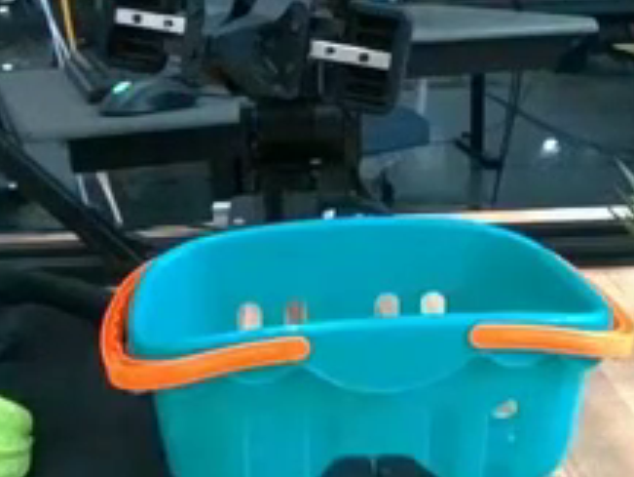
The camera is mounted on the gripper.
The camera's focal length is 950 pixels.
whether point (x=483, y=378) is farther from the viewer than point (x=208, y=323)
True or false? False.
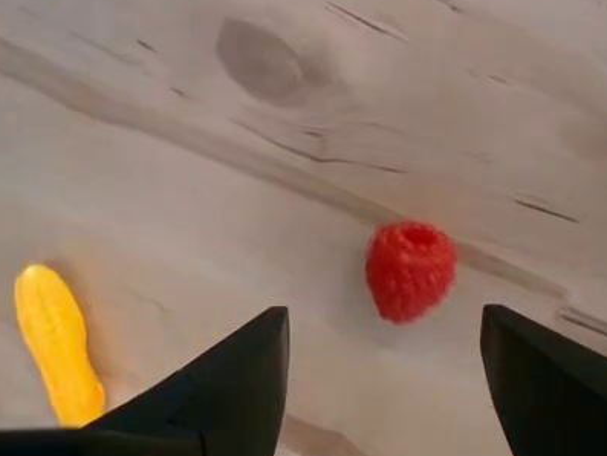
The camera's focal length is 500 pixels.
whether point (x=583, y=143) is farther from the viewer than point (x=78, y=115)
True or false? False.
